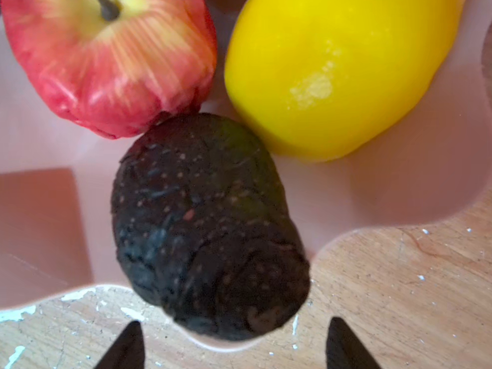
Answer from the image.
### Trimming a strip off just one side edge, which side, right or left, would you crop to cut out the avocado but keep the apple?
right

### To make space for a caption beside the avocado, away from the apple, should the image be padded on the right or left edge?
right

